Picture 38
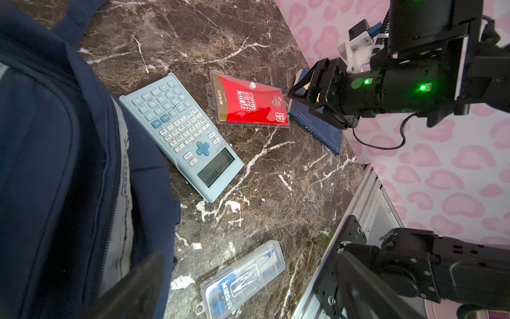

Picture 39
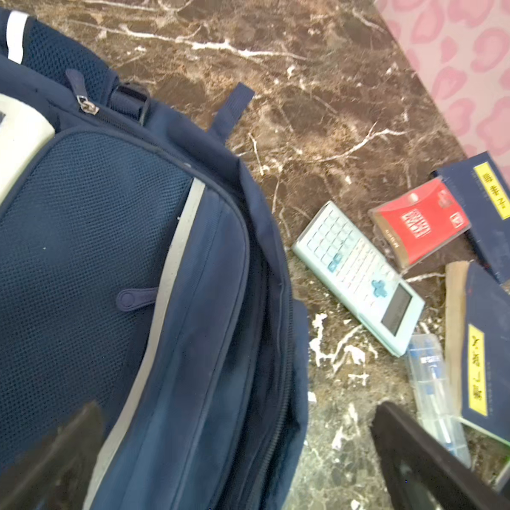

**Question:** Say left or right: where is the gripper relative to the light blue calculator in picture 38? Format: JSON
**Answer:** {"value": "right"}

